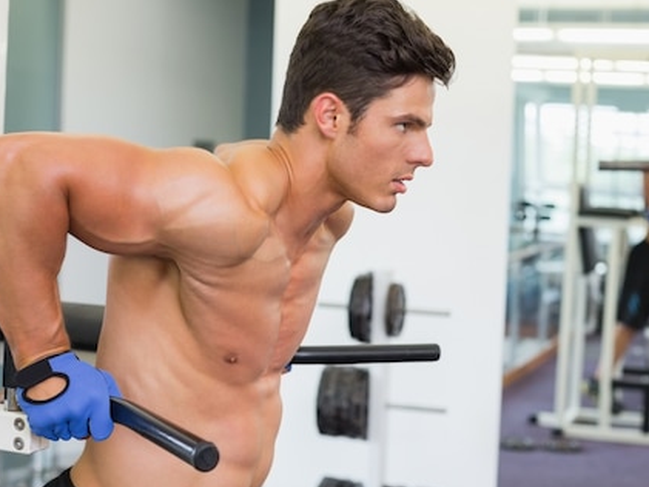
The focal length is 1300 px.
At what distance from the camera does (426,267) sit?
3961 mm

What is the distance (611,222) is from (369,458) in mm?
1704

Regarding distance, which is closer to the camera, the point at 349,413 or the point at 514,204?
the point at 349,413

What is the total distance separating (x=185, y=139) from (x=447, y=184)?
2196 mm

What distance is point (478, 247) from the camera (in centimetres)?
390

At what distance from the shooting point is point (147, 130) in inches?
212

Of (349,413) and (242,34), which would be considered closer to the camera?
(349,413)

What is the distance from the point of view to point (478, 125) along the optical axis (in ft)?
12.8

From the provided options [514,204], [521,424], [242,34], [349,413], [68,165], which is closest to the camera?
[68,165]

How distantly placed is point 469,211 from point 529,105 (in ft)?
1.84

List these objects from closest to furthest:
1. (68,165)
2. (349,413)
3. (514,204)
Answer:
(68,165) < (349,413) < (514,204)

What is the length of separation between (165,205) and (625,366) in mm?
4945

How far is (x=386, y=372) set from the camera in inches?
142

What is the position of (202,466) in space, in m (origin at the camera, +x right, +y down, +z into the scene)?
(-0.13, 0.24, 1.41)

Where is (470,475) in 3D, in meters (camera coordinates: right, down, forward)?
(0.45, 0.71, 3.98)

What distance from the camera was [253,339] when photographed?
163cm

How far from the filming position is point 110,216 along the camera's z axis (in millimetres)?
1464

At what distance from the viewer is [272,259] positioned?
1.59 m

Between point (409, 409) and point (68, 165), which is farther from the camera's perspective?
point (409, 409)

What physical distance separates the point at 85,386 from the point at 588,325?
470cm

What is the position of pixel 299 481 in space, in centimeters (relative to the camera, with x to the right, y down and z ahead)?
(-8, 75, 412)

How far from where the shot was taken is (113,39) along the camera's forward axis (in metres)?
5.01

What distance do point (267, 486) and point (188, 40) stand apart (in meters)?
2.43
